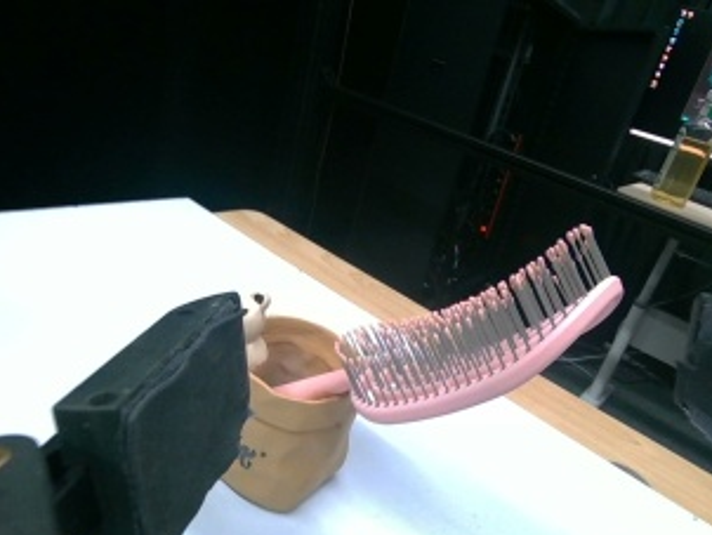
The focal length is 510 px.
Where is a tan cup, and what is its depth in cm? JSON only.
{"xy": [295, 430], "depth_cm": 24.2}
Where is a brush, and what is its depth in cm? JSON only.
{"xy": [434, 361], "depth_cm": 18.7}
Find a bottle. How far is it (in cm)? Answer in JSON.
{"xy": [699, 133], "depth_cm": 109.0}
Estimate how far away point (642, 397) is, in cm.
184.2
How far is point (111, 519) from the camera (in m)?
0.060
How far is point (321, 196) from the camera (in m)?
1.528
